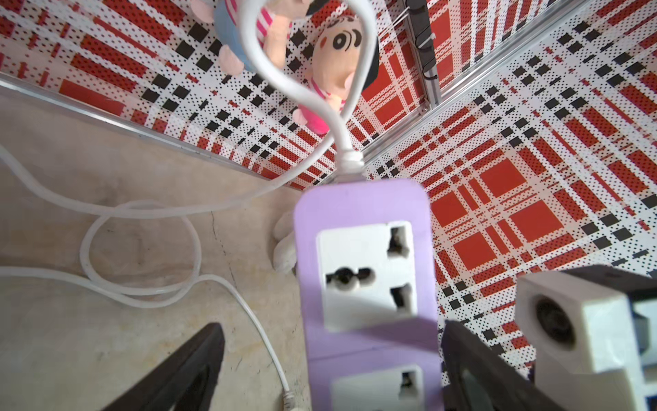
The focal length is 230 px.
Estimate depth: the spot at (418, 227). Measure in mm. A rough figure will do. Write numbers in words.
seventy-eight millimetres
Find the real distance, not the image one, between the spot at (507, 151) and the spot at (454, 276). Measure in mm. A rough figure will do. Write numbers in words.
three hundred twenty-two millimetres
Give me the range from the camera to the spot at (216, 130). Measure in mm. A rough figure will do. Write numbers in words.
four hundred ninety millimetres
Using depth, how far is the spot at (371, 344) from the spot at (529, 168)? Measure in mm. A rough figure will do. Write numbers in words.
six hundred sixty-four millimetres
Report the depth value at the spot at (242, 138). Measure in mm. A rough figure will do. Write numbers in words.
five hundred thirty-two millimetres
Let me check the distance from the spot at (242, 138) to the spot at (216, 130). Measure in mm. A rough figure will do. Write numbers in words.
fifty-eight millimetres
